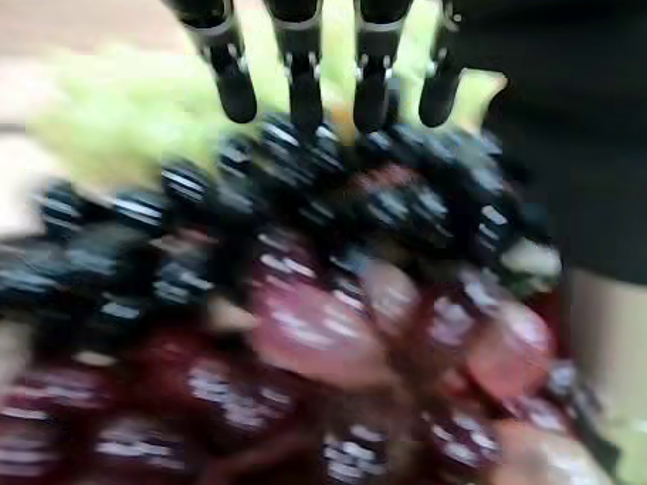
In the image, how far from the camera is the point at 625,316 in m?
0.08

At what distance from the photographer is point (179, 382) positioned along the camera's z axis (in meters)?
0.13

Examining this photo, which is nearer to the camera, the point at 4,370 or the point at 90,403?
the point at 90,403

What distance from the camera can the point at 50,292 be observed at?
0.468ft

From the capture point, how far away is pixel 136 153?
0.641 feet

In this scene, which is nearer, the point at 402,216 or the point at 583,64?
the point at 583,64

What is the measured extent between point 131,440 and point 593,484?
0.12 m

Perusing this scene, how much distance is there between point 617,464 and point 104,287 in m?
0.15

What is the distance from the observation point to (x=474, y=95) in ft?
0.65

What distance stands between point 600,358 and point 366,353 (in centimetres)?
5.5

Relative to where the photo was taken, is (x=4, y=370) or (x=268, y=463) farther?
(x=4, y=370)

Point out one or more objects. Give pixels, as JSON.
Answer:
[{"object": "dark berries", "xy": [173, 237]}]

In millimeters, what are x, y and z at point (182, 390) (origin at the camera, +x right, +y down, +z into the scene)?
(-40, 42, 127)

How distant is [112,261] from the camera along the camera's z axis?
143 mm

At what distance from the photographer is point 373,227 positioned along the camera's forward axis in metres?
0.14

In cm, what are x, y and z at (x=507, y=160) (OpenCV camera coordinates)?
(6.3, -2.8, 15.0)

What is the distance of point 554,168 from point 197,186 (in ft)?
0.38

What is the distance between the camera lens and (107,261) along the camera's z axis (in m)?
0.14
